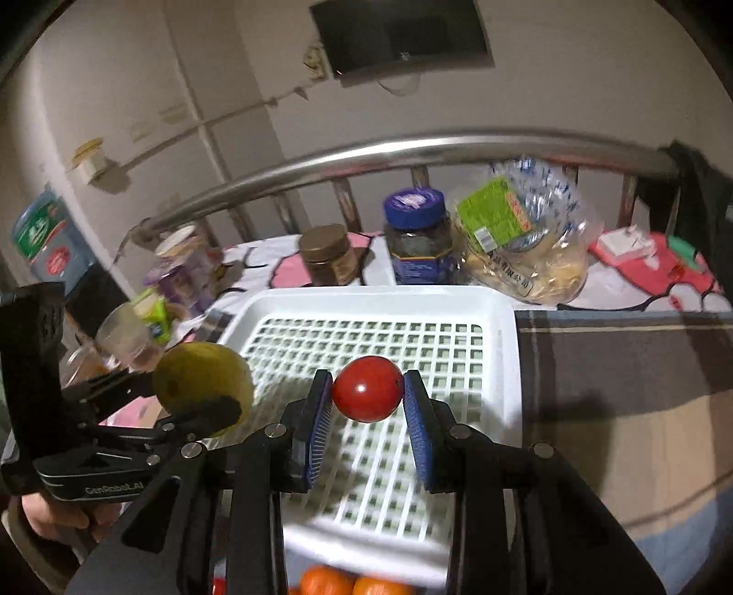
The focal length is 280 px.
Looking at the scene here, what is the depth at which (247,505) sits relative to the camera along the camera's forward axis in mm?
48

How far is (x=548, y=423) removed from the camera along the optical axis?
18.1cm

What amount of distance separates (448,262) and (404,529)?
0.809 feet

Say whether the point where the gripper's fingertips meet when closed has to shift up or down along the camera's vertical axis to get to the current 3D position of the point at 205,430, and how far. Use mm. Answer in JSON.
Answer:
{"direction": "down", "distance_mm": 30}

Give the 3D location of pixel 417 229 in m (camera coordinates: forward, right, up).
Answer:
(0.256, 0.050, 0.072)

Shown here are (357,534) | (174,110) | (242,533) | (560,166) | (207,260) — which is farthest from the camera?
(174,110)

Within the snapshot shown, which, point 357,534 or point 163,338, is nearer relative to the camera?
point 357,534

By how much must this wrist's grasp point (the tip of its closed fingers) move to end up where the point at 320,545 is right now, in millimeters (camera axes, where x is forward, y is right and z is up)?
(2, -29, -118)

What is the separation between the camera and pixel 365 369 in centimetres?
11.1

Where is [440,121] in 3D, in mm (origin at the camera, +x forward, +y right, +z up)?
(1147, 382, 915)

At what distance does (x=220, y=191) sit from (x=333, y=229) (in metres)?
0.367

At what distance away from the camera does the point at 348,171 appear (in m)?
0.445

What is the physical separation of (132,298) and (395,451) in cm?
109.3

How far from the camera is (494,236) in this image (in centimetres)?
26.6

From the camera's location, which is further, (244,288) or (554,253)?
(244,288)

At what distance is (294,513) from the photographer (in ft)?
0.564

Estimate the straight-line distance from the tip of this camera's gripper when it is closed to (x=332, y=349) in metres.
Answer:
0.167

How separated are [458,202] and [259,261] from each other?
1.237ft

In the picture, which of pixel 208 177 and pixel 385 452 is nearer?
pixel 385 452

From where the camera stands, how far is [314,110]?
1.265 meters

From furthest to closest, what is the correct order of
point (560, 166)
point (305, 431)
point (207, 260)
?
point (207, 260) → point (560, 166) → point (305, 431)

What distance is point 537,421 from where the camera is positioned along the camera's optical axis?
7.31 inches

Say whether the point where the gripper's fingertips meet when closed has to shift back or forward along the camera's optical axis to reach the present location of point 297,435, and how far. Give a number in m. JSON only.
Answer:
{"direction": "back", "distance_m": 0.054}

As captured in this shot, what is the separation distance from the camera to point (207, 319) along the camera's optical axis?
38.9cm

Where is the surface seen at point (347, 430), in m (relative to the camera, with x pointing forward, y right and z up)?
(0.220, -0.013, -0.104)

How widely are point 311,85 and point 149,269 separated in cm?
121.4

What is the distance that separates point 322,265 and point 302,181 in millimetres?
224
